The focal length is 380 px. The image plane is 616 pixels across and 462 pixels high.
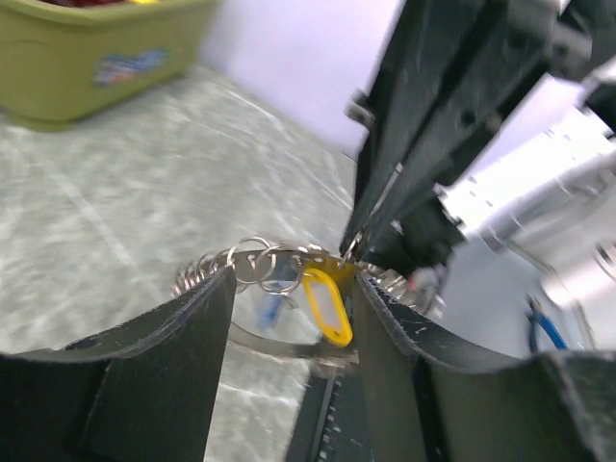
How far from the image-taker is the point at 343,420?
416mm

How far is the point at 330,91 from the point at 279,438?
604 mm

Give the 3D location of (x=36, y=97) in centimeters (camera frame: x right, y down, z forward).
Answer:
(-29.4, -14.7, 40.4)

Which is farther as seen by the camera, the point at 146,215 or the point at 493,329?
the point at 493,329

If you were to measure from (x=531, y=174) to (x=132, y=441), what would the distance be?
1.632 ft

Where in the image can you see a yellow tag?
[327,306]

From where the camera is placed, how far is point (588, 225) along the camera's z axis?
81.5 centimetres

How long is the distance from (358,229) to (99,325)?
296 millimetres

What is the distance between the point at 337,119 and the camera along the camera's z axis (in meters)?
0.767

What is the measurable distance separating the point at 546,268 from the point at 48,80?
0.990 m

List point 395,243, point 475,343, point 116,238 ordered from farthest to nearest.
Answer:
point 475,343 > point 395,243 > point 116,238

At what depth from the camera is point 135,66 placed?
0.480m

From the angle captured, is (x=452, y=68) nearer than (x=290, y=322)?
Yes

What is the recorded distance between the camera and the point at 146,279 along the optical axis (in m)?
0.405

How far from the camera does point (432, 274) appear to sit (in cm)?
56.1

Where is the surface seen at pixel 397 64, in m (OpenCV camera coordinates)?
(0.042, -0.080, 0.176)

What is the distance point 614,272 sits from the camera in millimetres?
719

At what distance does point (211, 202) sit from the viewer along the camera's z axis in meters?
0.513
